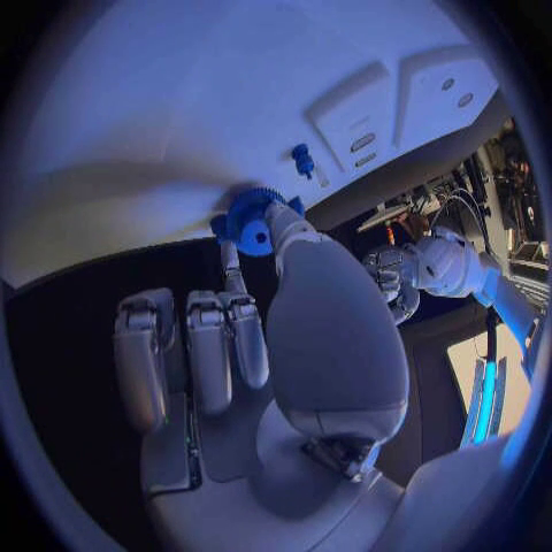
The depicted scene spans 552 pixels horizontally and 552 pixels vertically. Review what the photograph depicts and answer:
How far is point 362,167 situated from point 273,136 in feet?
0.420

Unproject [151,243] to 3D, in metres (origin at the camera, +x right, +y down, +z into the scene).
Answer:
(-0.123, -0.027, 0.128)

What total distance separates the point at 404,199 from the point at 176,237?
167.4 centimetres

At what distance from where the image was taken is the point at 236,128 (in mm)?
65

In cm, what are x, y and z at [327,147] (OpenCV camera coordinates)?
(4.6, -8.6, 10.8)

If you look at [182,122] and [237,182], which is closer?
[182,122]

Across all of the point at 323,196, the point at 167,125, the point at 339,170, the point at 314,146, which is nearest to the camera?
the point at 167,125

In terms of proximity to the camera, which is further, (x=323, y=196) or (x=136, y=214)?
(x=323, y=196)

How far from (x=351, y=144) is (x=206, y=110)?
0.355 feet

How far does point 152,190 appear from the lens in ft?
0.238

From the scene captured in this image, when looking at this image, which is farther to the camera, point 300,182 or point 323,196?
point 323,196

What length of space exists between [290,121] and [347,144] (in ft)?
0.182

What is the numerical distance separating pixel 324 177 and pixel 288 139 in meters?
0.059

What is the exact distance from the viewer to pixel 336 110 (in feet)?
0.211

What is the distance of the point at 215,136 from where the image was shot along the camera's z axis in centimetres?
6.4

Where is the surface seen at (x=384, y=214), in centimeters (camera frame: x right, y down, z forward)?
(104.0, -45.9, 116.4)

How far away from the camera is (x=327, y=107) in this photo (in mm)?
63

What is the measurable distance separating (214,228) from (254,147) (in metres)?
0.087

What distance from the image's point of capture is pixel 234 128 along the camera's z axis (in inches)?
2.54

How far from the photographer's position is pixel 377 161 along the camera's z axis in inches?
5.54

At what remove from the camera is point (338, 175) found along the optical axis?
0.541 feet

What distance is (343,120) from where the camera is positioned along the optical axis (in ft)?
0.235

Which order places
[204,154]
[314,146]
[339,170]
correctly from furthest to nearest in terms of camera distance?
[339,170], [314,146], [204,154]
